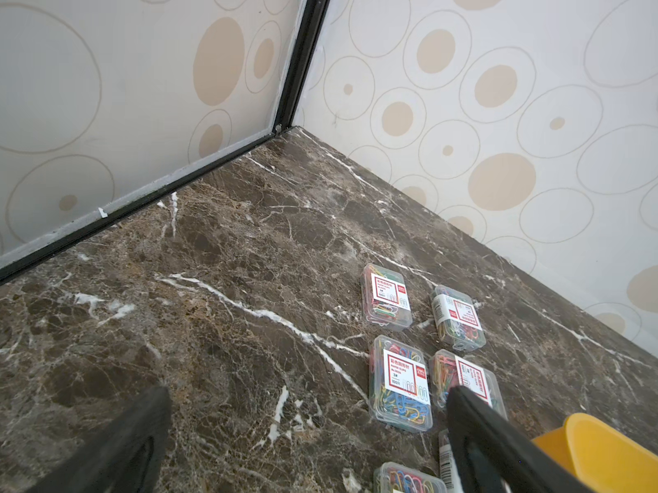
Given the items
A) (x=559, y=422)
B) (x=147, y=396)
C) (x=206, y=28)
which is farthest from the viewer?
(x=559, y=422)

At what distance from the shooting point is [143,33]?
9.98 inches

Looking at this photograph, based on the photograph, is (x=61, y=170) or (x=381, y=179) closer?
(x=61, y=170)

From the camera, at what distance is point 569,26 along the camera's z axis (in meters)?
0.421

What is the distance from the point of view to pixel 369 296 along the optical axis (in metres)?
0.317

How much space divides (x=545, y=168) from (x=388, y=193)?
0.266m

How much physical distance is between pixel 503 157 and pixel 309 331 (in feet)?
1.556

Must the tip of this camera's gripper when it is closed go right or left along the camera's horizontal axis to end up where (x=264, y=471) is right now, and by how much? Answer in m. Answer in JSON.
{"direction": "left", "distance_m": 0.038}

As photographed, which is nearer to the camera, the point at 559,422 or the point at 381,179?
the point at 559,422

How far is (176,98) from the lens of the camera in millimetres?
330

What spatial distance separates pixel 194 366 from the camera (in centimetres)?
21.1

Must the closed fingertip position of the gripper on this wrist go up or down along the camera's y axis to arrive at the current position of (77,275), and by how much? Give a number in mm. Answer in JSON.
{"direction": "up", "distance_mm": 28}

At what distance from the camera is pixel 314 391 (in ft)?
0.793

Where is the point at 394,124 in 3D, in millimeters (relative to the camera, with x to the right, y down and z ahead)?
(125, -225, 557)

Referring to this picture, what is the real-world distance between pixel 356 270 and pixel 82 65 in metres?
0.338

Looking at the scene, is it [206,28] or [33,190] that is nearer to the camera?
[33,190]

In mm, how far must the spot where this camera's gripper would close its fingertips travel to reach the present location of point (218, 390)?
149

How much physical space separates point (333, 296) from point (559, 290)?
54.6 cm

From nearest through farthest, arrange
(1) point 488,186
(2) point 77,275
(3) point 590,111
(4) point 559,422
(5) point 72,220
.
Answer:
(2) point 77,275 < (5) point 72,220 < (4) point 559,422 < (3) point 590,111 < (1) point 488,186

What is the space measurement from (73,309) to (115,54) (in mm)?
218

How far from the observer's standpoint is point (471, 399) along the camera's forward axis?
8.8 centimetres

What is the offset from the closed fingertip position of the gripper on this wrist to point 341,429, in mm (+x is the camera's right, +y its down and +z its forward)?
(17, 93, 137)

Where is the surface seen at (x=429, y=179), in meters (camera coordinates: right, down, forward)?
(0.202, -0.128, 0.585)

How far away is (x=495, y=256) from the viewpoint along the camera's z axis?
22.04 inches

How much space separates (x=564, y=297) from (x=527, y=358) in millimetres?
253

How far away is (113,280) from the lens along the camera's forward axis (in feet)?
0.735

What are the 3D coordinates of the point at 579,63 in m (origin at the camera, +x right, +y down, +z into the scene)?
(0.363, -0.251, 0.437)
